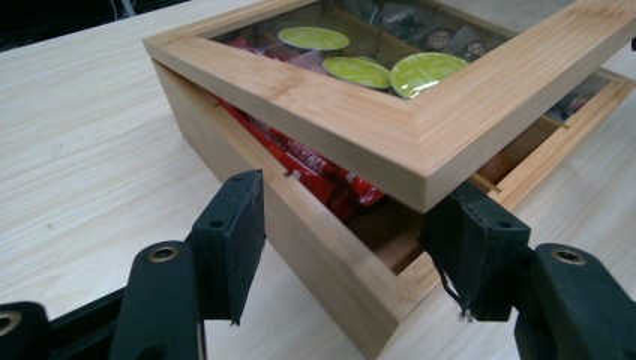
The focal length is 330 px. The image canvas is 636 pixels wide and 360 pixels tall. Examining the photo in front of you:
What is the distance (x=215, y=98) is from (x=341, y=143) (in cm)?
14.0

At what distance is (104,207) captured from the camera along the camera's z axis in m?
0.235

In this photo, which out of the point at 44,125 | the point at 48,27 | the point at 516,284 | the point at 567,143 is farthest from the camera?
the point at 48,27

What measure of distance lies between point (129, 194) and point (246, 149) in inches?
5.15

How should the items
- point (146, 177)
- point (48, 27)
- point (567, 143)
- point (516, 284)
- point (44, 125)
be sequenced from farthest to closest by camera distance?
point (48, 27)
point (44, 125)
point (146, 177)
point (567, 143)
point (516, 284)

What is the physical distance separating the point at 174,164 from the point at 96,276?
0.320 feet

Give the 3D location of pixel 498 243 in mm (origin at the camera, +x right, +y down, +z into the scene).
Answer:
(39, 14, 69)

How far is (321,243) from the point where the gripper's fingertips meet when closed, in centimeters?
3.1

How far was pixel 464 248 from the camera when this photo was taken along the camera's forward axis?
79 millimetres

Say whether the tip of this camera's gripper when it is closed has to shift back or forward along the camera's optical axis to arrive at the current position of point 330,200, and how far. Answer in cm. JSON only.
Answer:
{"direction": "forward", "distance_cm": 5.5}

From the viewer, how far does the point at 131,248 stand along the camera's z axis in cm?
21.4

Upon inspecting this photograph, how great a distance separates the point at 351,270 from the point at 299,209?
1.41 inches

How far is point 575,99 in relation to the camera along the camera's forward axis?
0.695ft

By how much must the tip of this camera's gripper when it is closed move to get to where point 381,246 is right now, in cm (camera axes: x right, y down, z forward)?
(3.1, 3.5, 9.5)

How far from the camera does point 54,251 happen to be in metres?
0.214

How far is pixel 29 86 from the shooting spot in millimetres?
335

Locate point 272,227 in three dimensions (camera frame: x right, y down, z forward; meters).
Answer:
(-0.027, 0.027, 0.190)

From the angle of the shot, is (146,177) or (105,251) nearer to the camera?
(105,251)

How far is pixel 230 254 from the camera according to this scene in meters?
0.072

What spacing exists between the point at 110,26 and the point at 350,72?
382mm

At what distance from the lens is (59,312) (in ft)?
0.618

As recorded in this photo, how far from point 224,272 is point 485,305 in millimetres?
60

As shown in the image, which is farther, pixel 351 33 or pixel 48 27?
pixel 48 27

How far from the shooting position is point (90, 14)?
1.503 metres

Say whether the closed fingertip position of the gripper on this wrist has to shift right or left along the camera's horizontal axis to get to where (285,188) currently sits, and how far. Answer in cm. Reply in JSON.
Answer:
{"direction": "left", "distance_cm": 2.5}

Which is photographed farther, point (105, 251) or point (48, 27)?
point (48, 27)

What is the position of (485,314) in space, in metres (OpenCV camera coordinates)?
(0.039, 0.031, 0.075)
